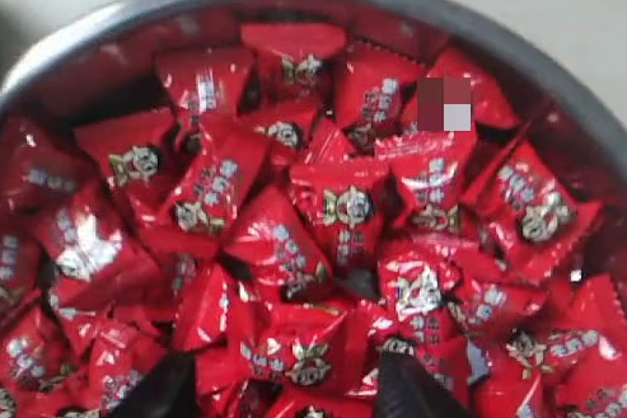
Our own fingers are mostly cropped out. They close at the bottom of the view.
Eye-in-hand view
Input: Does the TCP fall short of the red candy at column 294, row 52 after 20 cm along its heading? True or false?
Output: false
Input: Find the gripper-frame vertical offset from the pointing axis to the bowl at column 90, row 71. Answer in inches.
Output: The up/down offset of the bowl at column 90, row 71 from the tool axis, in the gripper's frame, is 2.0 in up.
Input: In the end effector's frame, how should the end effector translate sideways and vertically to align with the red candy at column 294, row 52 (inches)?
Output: The sideways and vertical offset from the gripper's axis to the red candy at column 294, row 52 is 0.1 in to the right and 2.2 in up.
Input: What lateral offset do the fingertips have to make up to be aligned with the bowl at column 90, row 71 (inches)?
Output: Laterally, the bowl at column 90, row 71 lies away from the gripper tips by 2.2 in to the left.
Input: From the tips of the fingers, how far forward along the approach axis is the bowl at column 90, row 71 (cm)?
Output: The forward offset of the bowl at column 90, row 71 from the gripper's fingertips along the gripper's axis is 8.6 cm.
